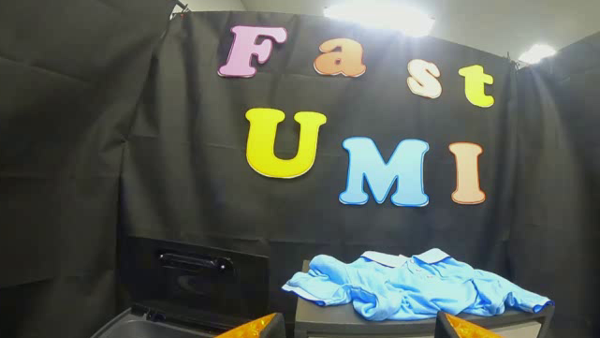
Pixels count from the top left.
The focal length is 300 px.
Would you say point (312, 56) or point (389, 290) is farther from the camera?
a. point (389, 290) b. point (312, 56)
b
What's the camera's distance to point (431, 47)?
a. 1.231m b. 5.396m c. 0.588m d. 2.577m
a
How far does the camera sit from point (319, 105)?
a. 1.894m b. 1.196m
b
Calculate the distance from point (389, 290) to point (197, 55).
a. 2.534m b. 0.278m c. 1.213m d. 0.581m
c
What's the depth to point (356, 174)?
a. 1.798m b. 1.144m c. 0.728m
b
